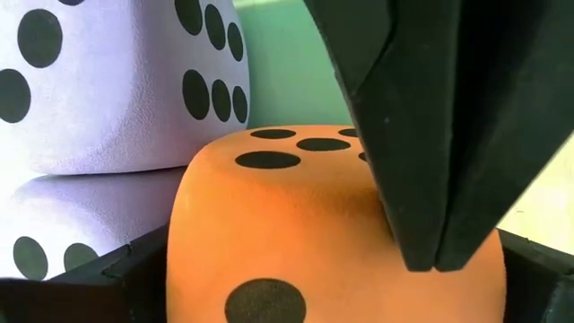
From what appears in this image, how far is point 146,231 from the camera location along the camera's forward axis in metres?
0.09

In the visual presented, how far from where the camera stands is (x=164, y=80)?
93 millimetres

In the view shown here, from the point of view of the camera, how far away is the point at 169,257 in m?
0.07

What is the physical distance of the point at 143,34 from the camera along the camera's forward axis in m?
0.09

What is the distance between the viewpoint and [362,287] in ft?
0.20

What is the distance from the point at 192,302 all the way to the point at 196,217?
0.062 ft

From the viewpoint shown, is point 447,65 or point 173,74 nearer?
point 447,65

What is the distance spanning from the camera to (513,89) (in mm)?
37

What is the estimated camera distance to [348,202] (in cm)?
6.3

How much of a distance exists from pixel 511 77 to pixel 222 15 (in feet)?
0.41

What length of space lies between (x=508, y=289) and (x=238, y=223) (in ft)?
0.22

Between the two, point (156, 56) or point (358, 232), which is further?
point (156, 56)

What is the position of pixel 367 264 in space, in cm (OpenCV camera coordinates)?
(1.7, 2.1, 6.2)

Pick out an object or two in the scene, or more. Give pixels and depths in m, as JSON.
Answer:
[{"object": "orange die", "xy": [296, 225], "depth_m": 0.063}]

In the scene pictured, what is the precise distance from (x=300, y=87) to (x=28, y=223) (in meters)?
0.13

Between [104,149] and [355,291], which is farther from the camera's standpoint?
[104,149]

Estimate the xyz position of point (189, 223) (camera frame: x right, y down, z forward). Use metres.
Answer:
(-0.024, 0.014, 0.068)

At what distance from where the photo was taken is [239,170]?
2.91 inches
